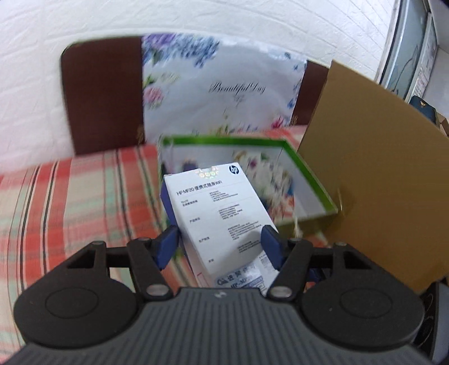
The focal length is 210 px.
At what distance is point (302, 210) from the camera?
0.382 m

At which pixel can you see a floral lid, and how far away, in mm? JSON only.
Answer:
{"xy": [224, 83], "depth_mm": 459}

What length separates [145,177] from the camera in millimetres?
376

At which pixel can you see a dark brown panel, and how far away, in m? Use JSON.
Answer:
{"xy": [103, 95], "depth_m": 0.345}

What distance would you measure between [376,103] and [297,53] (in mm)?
402

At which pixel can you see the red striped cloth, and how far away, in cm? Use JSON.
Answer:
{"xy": [70, 196], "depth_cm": 30.6}

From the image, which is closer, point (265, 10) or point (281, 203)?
point (281, 203)

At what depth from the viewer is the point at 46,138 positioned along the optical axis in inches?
13.26

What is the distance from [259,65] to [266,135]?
20.5 centimetres

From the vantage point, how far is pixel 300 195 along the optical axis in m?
0.397

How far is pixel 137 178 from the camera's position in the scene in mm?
370

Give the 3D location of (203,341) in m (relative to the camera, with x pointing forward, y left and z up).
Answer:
(0.040, 0.004, -0.039)

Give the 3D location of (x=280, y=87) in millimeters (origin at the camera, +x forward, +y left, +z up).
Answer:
(543, -177, 271)

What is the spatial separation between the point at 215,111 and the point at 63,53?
37.9 centimetres

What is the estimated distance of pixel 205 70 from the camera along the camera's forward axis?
1.351 feet

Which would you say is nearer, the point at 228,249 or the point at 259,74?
the point at 228,249

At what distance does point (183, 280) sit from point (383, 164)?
0.312 metres

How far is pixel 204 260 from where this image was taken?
0.129 meters

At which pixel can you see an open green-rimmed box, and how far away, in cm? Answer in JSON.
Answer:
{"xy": [308, 174], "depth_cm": 37.5}

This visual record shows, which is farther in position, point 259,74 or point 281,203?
point 259,74

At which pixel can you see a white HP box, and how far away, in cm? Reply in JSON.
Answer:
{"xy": [212, 213], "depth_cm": 14.5}

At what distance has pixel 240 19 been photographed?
378 millimetres
